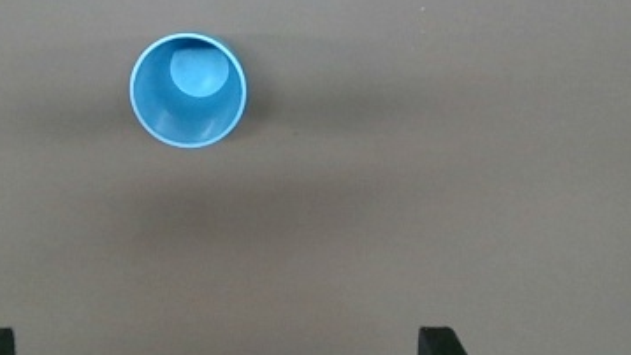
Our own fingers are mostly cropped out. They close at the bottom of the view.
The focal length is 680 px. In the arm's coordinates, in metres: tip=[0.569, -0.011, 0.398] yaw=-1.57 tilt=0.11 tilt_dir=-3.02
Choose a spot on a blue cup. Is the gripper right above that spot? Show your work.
Blue cup: pixel (188, 78)
Where the gripper would land: (242, 72)
Offset right in the image ≈ -0.046 m
Offset up in the image ≈ -0.012 m
Image right, in the arm's axes = (cos(yaw), sin(yaw)) = (cos(-1.57), sin(-1.57)) = (0.001, -1.000)
Image up, in the arm's axes = (-sin(yaw), cos(yaw)) = (1.000, 0.001)
Move = offset right × image right + offset up × image up = -0.046 × (0.001, -1.000) + (-0.012) × (1.000, 0.001) = (-0.012, 0.046) m
Goal = tip + move = (0.569, -0.011) + (-0.012, 0.046) = (0.557, 0.035) m
Distance to move = √((-0.012)² + 0.046²) = 0.048 m
Lined up (within 0.02 m)? 0.048 ≥ 0.02, so no
